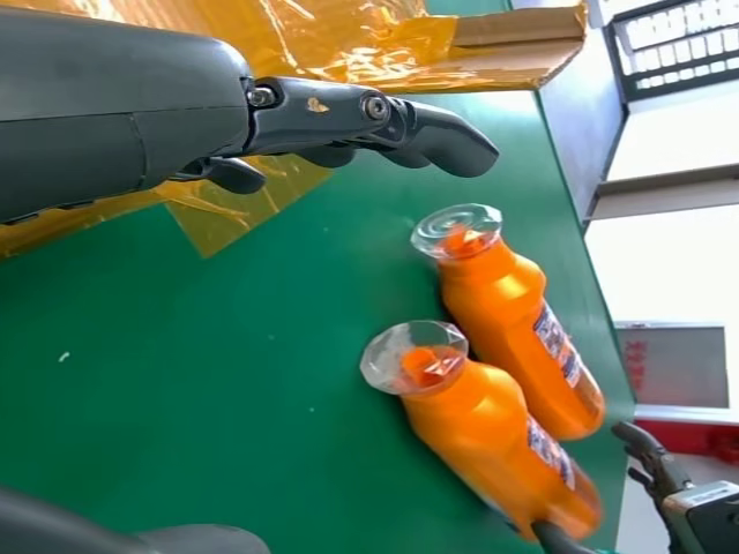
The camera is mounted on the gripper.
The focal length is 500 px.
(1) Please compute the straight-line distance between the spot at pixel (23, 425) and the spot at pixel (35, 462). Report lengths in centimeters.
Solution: Straight line: 1.0 cm.
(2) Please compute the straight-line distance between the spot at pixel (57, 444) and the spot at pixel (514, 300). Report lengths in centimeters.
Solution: Straight line: 20.8 cm.
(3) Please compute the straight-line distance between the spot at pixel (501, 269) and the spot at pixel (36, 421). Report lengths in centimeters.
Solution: Straight line: 20.8 cm.
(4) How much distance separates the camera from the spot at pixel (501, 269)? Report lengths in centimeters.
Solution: Close to 25.6 cm.
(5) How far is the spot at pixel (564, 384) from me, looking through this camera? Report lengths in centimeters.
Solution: That's 28.3 cm.
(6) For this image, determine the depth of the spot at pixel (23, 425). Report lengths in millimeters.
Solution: Around 112 mm.
